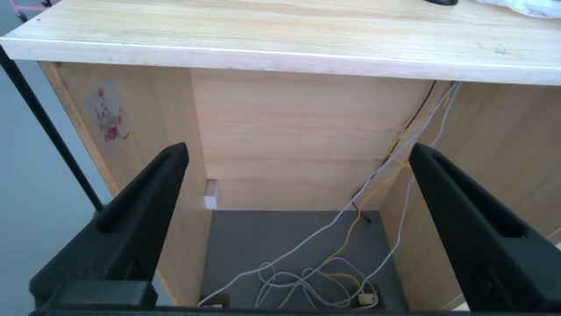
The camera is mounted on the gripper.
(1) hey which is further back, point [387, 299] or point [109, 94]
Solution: point [387, 299]
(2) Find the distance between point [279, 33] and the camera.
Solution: about 29.2 cm
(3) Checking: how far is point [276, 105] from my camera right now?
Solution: about 90.4 cm
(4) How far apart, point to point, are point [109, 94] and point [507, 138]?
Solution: about 82.9 cm
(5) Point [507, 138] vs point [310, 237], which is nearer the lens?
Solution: point [507, 138]
